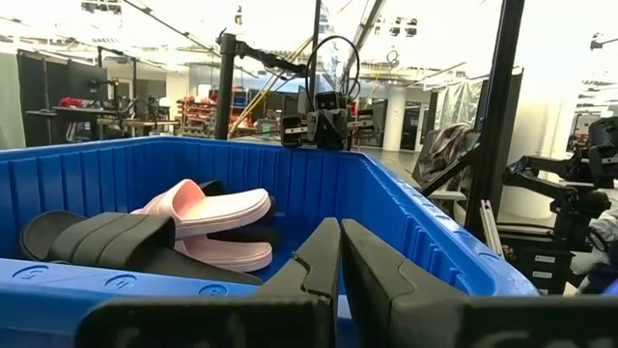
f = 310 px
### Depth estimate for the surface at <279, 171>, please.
55.6 centimeters

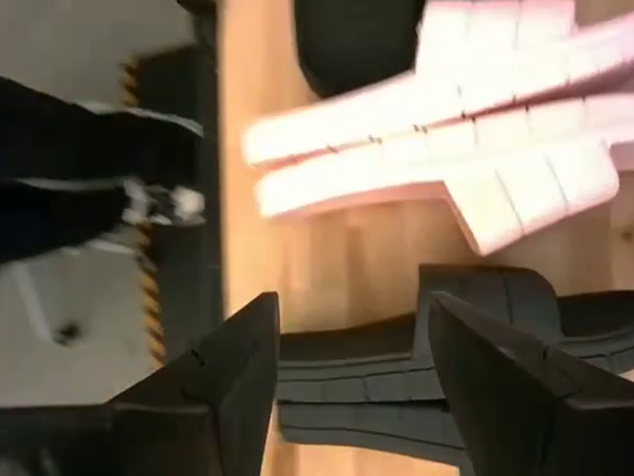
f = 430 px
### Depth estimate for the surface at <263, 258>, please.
33.3 centimeters

